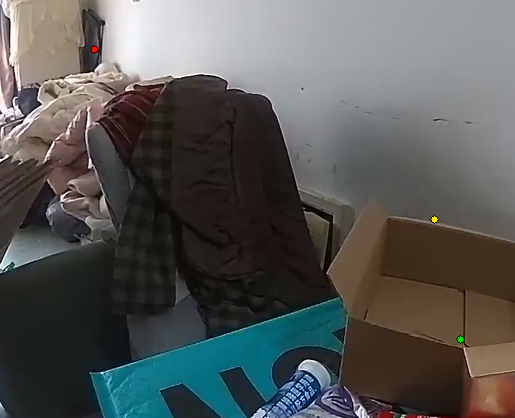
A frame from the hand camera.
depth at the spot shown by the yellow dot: 33.5 in.
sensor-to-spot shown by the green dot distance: 16.3 in.
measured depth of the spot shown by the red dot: 104.8 in.
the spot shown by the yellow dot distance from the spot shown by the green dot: 19.0 in.
